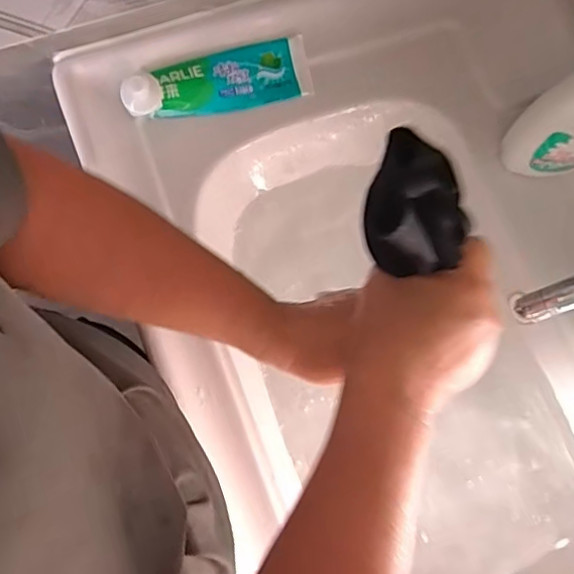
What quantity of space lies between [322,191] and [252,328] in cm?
26.6

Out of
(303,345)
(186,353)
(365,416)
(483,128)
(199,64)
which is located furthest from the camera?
(483,128)

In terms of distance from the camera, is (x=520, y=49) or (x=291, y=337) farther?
(x=520, y=49)

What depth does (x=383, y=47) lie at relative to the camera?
56.0 cm

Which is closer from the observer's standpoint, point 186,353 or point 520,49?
point 186,353

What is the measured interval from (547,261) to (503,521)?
0.24m

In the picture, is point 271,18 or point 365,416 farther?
point 271,18

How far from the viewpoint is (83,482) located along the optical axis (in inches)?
7.92

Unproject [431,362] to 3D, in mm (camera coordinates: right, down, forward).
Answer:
(75, 41, 312)

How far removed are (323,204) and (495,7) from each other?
0.24m

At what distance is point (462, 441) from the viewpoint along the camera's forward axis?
0.58 metres

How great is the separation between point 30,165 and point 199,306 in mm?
128

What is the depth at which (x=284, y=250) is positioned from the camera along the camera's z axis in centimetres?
58.2

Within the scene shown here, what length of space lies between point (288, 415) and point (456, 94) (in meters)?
0.35

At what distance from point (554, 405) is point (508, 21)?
366mm

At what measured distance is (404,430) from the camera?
295mm

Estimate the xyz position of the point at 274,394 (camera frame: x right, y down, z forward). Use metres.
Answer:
(-0.014, 0.102, 0.528)

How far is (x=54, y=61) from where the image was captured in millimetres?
498

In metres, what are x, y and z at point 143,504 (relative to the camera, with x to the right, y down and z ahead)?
(-0.066, 0.099, 0.250)

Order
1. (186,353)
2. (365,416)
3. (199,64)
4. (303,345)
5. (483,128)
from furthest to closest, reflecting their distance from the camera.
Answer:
(483,128) → (199,64) → (186,353) → (303,345) → (365,416)

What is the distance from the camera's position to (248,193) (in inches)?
22.12

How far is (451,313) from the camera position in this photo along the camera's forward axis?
0.31m

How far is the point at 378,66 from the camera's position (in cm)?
56.3
